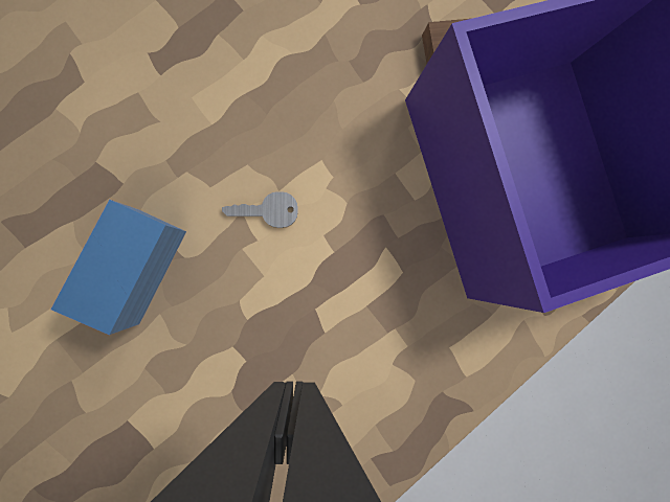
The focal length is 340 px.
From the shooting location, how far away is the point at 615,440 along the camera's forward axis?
3.780 ft

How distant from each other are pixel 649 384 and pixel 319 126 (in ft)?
5.077

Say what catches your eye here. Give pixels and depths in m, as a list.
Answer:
- block [118,269]: 0.173 m
- bin [558,144]: 0.231 m
- key [268,209]: 0.210 m

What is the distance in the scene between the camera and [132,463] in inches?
7.83

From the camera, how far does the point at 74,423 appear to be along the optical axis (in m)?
0.197

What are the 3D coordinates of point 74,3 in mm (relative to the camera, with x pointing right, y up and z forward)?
(-159, 151, 208)

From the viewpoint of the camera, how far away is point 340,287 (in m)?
0.215

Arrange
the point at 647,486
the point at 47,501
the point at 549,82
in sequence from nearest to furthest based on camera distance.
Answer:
1. the point at 47,501
2. the point at 549,82
3. the point at 647,486

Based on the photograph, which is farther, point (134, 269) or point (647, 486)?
point (647, 486)

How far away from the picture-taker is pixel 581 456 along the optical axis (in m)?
1.138

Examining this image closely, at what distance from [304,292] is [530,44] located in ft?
0.624

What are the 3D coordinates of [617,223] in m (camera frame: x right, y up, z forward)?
(0.192, 0.019, 0.232)

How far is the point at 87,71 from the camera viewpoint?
207 mm

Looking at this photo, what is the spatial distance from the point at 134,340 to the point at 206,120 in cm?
14.0

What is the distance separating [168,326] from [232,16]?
0.651ft

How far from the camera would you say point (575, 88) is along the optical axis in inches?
9.21

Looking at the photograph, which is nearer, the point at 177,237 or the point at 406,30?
the point at 177,237

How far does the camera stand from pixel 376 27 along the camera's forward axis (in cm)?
22.6
